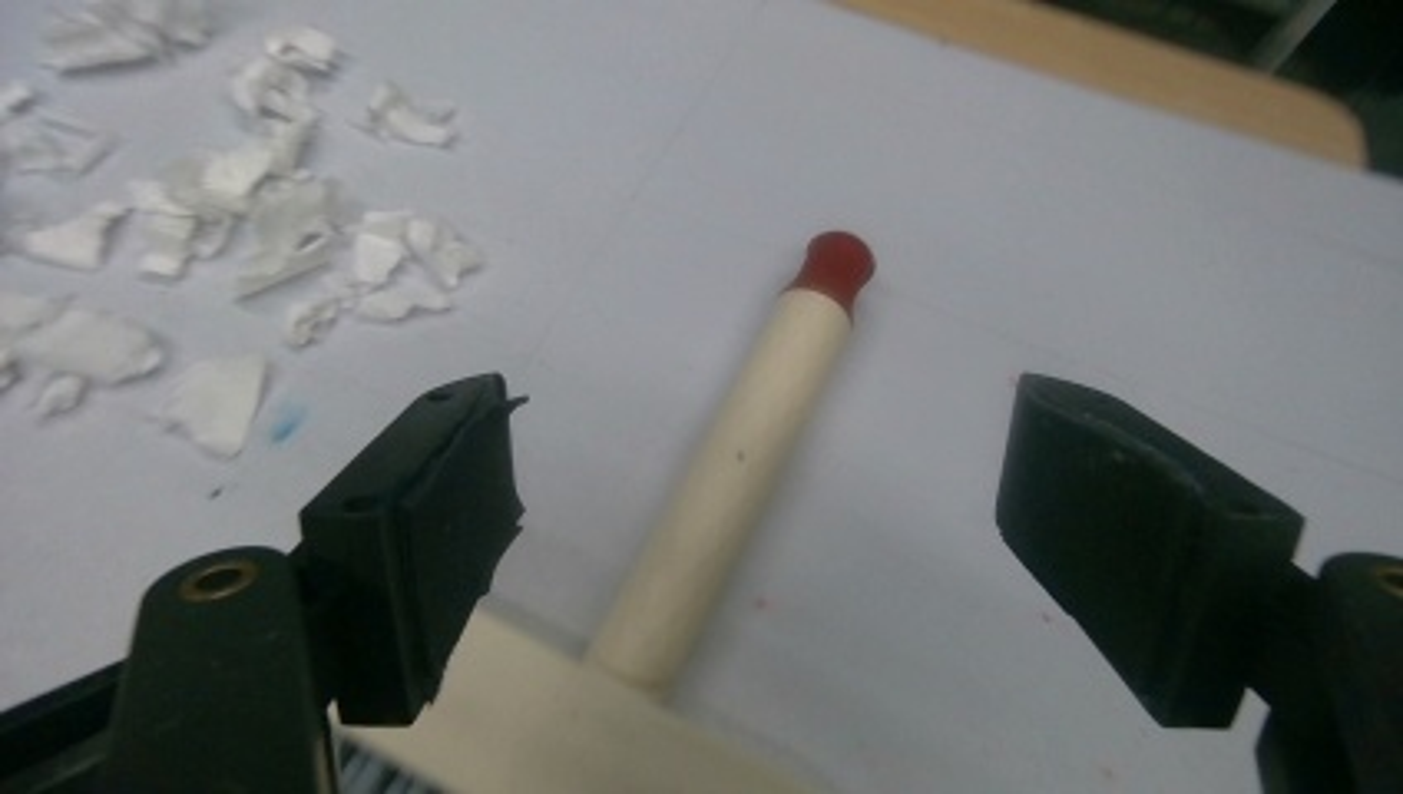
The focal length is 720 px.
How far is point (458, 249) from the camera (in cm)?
22.2
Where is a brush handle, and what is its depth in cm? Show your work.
Pixel: (746, 448)
Edge pixels: (702, 441), (778, 480)
Apparent size = √((778 − 702)² + (480 − 441)²) = 85 px
True size ≈ 2.3 cm
Depth = focal length × true size ÷ apparent size = 720 × 2.3 ÷ 85 = 19.5 cm
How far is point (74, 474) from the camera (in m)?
0.173
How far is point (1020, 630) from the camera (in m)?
0.180
